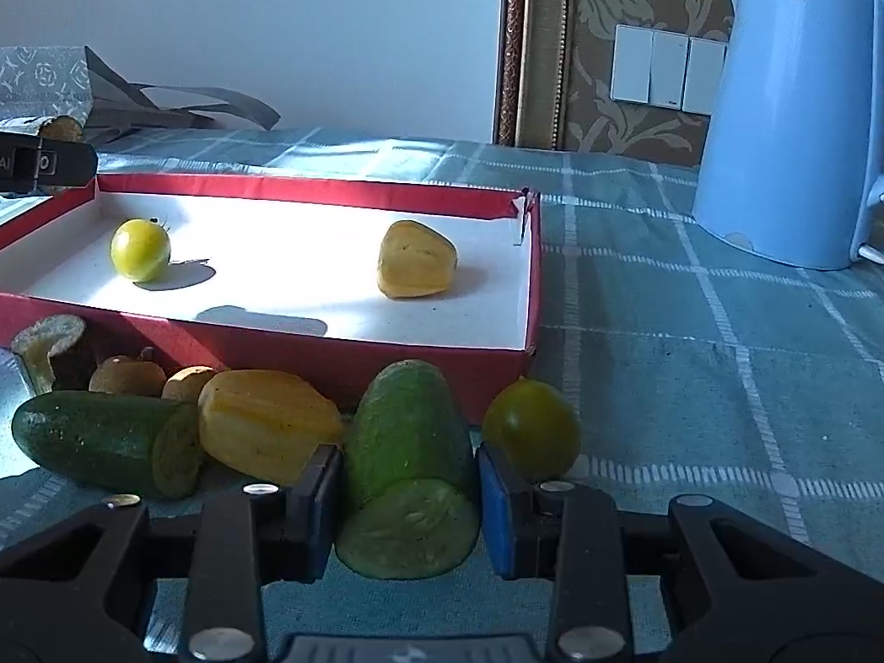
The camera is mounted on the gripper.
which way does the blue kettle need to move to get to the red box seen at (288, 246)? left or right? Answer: left
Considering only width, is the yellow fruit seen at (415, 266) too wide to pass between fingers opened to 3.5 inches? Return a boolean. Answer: false
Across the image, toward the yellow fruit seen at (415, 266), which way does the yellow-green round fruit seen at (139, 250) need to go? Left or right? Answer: right
